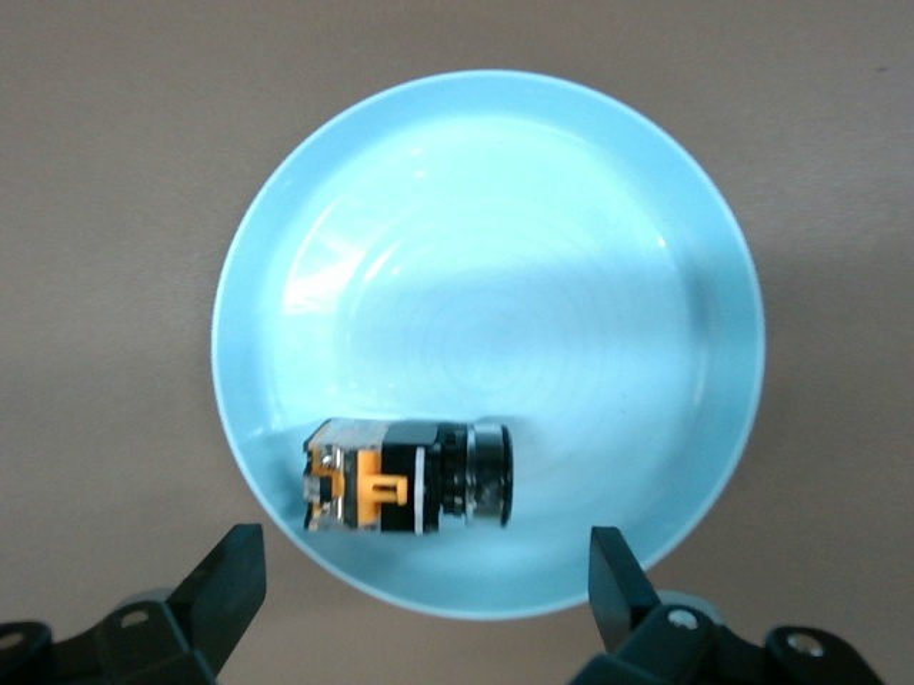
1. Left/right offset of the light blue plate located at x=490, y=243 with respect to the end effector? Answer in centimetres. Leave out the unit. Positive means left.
-2.0
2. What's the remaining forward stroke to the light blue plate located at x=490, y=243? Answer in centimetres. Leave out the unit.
4.0
